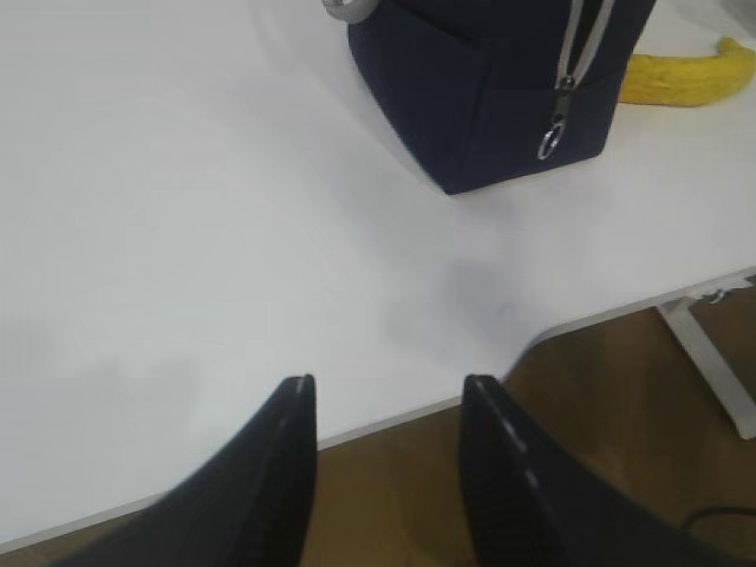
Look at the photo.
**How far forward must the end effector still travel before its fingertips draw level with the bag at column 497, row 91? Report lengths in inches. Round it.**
12 in

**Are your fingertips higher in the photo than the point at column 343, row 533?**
yes

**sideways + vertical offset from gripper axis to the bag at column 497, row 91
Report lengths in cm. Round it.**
7 cm to the right, 4 cm up

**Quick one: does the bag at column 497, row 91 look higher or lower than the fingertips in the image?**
higher

